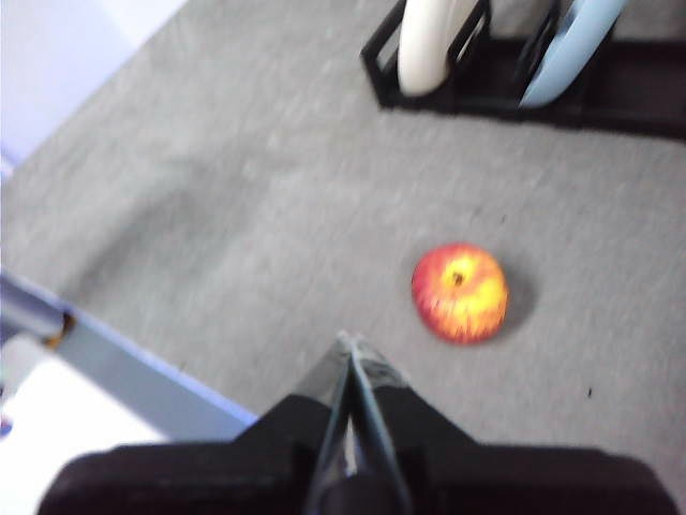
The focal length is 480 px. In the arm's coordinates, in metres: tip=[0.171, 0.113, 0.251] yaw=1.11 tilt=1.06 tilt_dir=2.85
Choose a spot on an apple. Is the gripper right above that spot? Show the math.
Apple: at (461, 292)
Going straight down, the gripper lands: below the picture
Offset right in the picture ≈ 0.029 m
Offset up in the picture ≈ 0.127 m
Picture right, in the arm's axes = (cos(yaw), sin(yaw)) = (cos(1.11), sin(1.11)) = (0.445, 0.896)
Picture up, in the arm's axes = (-sin(yaw), cos(yaw)) = (-0.896, 0.445)
Move = offset right · picture right + offset up · picture up = 0.029 · (0.445, 0.896) + 0.127 · (-0.896, 0.445) = (-0.101, 0.082) m
Goal = tip + move = (0.171, 0.113) + (-0.101, 0.082) = (0.070, 0.195) m
Distance to move = √((-0.101)² + 0.082²) = 0.130 m
Lined up (within 0.02 m)? 0.130 ≥ 0.02, so no
